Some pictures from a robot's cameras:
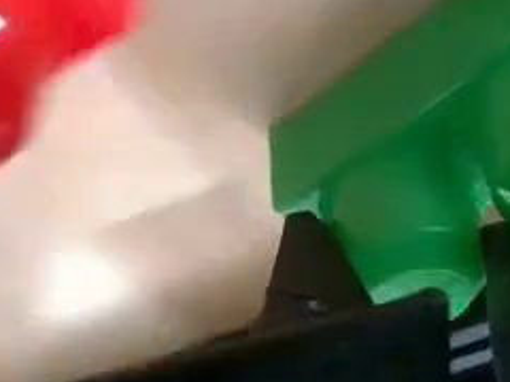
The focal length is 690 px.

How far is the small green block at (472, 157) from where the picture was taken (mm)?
100 millimetres.
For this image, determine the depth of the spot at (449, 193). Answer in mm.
98 millimetres.
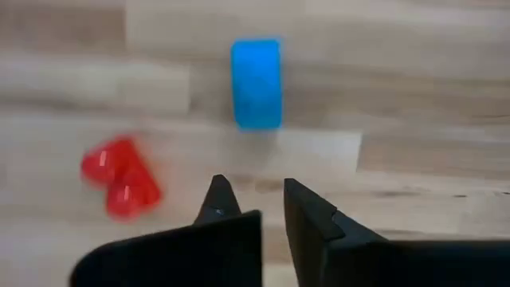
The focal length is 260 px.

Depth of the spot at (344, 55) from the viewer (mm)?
203 millimetres.
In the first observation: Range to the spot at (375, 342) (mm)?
58 millimetres.
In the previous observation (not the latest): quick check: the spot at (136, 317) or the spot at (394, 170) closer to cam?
The spot at (394, 170).
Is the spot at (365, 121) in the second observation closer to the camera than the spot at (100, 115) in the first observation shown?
Nope.
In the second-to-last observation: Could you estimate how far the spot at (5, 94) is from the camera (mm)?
87 millimetres.
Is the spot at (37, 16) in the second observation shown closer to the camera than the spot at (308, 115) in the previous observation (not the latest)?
Nope.
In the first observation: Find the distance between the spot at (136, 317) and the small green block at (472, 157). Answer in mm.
107 millimetres.
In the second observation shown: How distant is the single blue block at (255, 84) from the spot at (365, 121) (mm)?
104 millimetres.
